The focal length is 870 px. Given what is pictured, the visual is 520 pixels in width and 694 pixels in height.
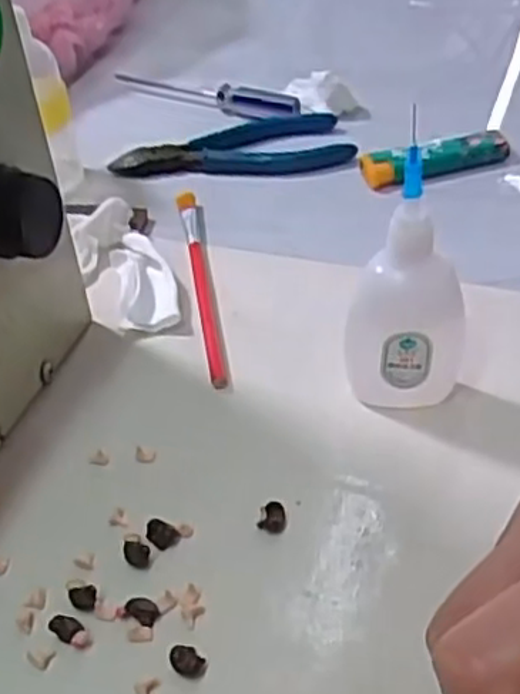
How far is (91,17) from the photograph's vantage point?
2.009 feet

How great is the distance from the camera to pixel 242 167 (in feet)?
1.609

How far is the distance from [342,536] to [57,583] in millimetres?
101

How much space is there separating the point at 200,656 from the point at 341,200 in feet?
0.890

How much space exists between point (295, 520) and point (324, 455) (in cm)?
3.5

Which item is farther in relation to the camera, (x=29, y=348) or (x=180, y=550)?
(x=29, y=348)

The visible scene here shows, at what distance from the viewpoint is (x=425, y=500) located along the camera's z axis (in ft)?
1.017

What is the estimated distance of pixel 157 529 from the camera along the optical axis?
306 millimetres

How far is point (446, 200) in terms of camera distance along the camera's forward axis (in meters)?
0.449

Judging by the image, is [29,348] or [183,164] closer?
[29,348]

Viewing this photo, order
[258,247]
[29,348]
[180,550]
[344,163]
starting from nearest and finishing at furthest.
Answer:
[180,550]
[29,348]
[258,247]
[344,163]

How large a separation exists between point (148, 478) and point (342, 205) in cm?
19.9

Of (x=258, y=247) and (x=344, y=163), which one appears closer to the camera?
(x=258, y=247)

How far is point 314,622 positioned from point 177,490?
77 millimetres

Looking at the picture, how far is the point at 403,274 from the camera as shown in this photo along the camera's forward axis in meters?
0.312

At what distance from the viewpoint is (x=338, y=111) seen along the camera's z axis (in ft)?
1.722

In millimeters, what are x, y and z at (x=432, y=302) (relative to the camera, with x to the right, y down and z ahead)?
(62, -15, 320)

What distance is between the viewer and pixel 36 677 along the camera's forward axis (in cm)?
26.6

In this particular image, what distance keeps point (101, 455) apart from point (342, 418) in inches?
3.81

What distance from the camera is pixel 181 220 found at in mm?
457

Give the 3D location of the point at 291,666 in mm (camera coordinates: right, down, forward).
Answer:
(10, 102, 263)

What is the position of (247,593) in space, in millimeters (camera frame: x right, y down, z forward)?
(-5, 84, 286)

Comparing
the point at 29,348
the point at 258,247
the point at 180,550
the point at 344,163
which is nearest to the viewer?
the point at 180,550
